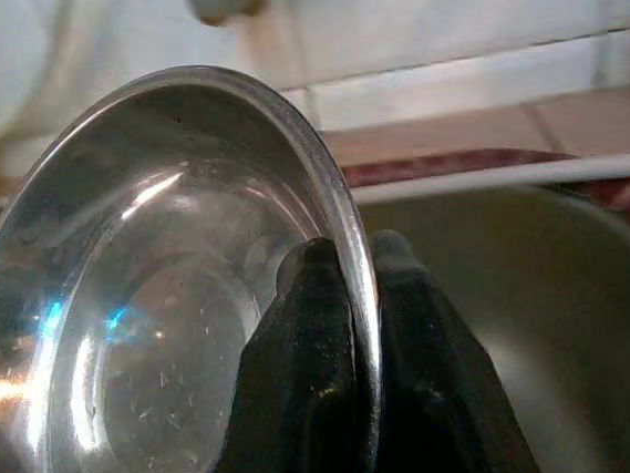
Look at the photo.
The image puts the surface at <53, 157> at a depth of 154 millimetres.
Of the surface at <529, 139> and the surface at <99, 304>, the one with the larger depth is the surface at <529, 139>.
Along the camera's viewing axis, the surface at <585, 448> is 234 millimetres out.
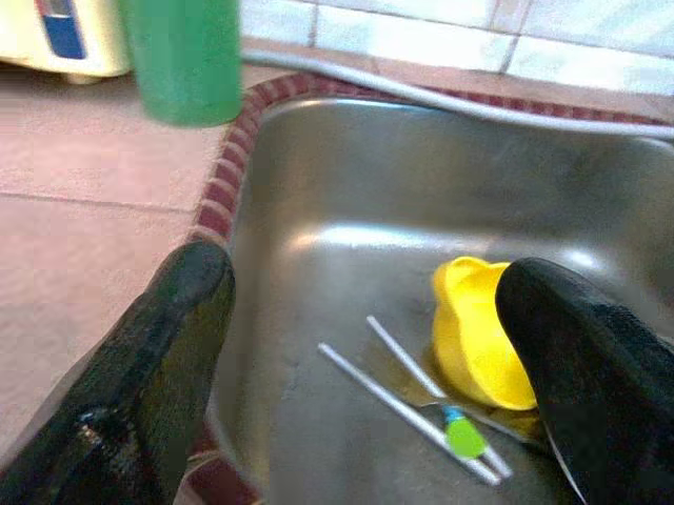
The image puts the surface at <153, 337> at a depth of 65 millimetres.
Of the surface at <412, 129> and the surface at <33, 22>, the one with the larger depth is the surface at <412, 129>.
Along the camera's viewing axis, the surface at <619, 138> is 357 millimetres out.
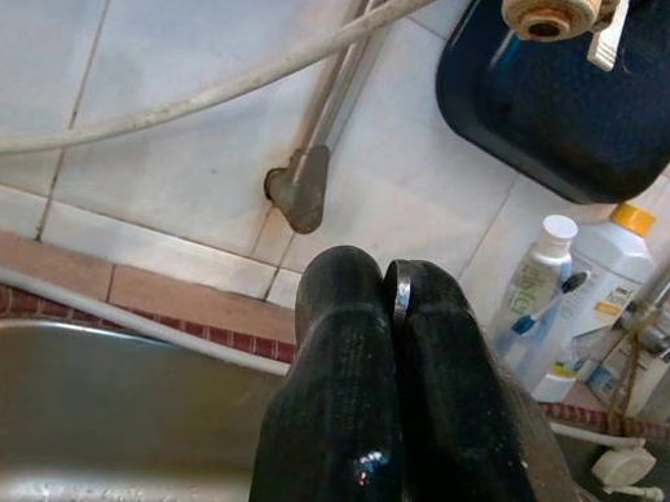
The image puts the surface at <239, 118> at a depth of 403 millimetres.
Of the surface at <298, 373> and the surface at <137, 339>, the one with the larger depth is the surface at <137, 339>.
Along the camera's viewing axis, the surface at <18, 197> is 376 millimetres out.
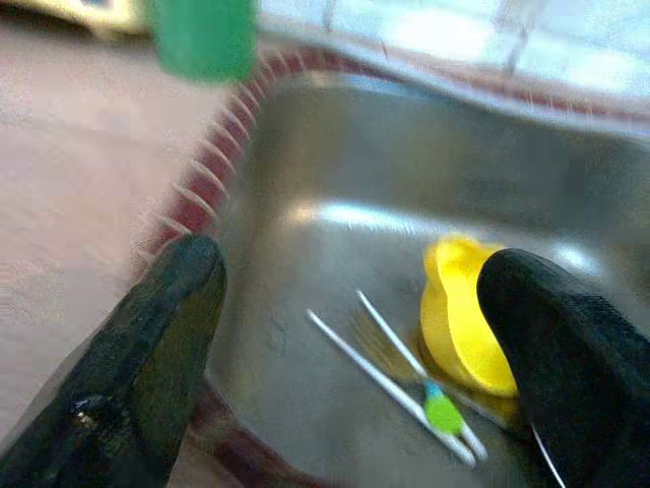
The image puts the surface at <529, 183> at a depth of 383 millimetres.
Of the surface at <515, 331> and the surface at <393, 34>, the one with the larger depth is the surface at <393, 34>.
Along the camera's viewing axis, the surface at <339, 83> is 323 millimetres out.
